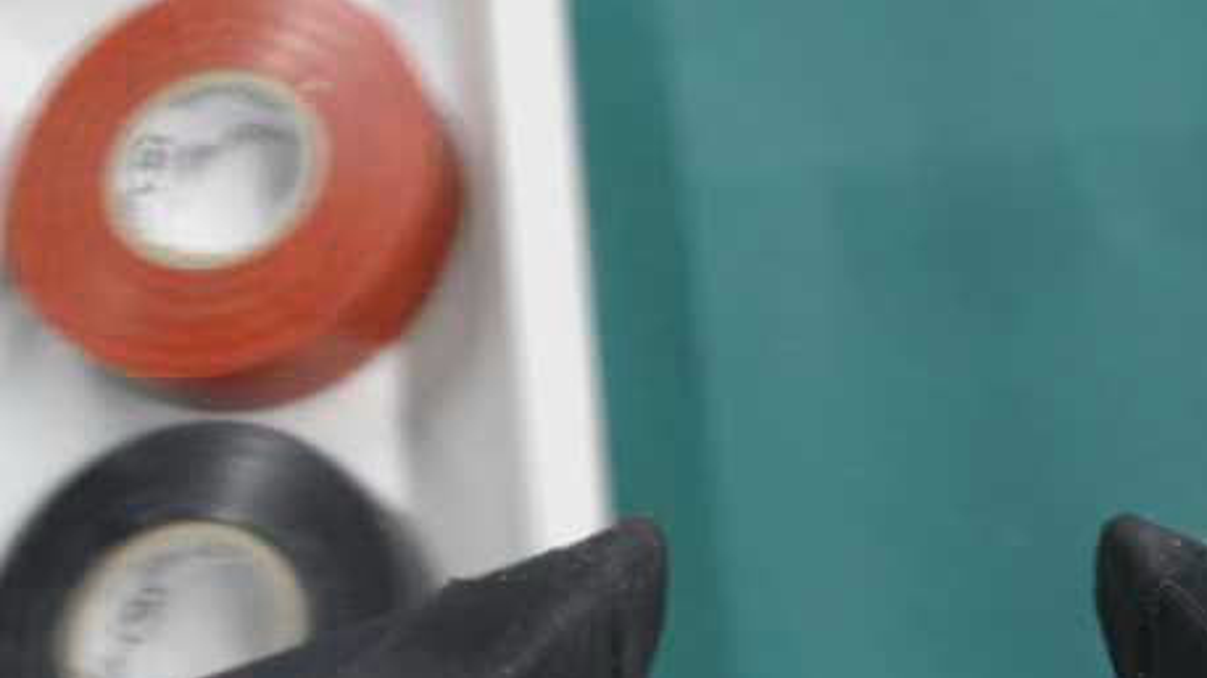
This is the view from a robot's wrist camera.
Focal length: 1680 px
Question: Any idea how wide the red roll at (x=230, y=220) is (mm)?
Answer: ~72 millimeters

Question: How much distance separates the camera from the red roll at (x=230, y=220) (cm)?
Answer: ~30 centimeters

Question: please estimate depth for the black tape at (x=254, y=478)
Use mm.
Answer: ~264 millimeters

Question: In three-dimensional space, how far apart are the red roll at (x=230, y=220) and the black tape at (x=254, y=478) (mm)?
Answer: ~62 millimeters

